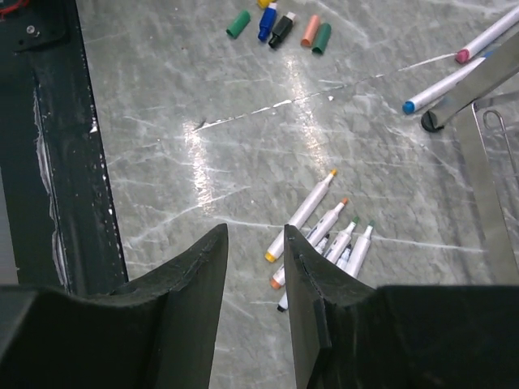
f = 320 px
How far is the white pen at 310,203 from my fingertips?
17.5cm
gripper pushed 30cm where it points... still short of the blue cap at 408,107? True or false?
False
Tell me the sideways offset of the blue cap at 408,107 relative to the end effector.
14.7cm to the right
